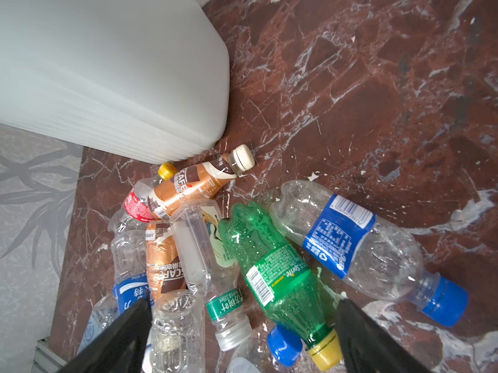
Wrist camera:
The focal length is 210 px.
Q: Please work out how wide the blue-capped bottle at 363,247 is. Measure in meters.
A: 0.062 m
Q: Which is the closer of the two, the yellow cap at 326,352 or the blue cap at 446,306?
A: The blue cap
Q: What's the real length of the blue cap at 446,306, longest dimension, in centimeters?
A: 2.9 cm
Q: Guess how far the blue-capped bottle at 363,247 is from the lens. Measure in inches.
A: 7.3 in
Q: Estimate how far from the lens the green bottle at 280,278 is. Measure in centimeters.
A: 19.1 cm
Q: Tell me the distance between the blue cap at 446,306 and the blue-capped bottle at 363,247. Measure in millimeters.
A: 60 mm
